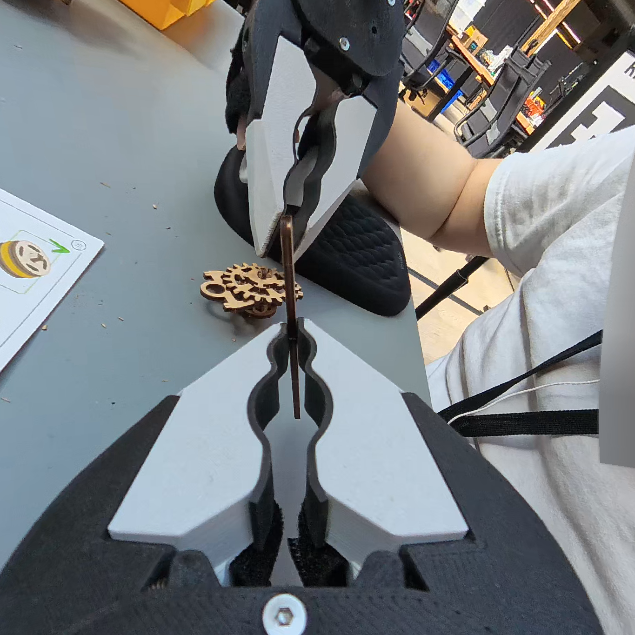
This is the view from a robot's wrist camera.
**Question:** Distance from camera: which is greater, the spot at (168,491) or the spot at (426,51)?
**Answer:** The spot at (426,51).

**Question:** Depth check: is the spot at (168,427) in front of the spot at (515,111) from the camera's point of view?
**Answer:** Yes.

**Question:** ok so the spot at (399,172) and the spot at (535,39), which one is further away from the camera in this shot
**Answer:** The spot at (535,39).

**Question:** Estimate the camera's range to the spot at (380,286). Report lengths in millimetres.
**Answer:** 303 millimetres.

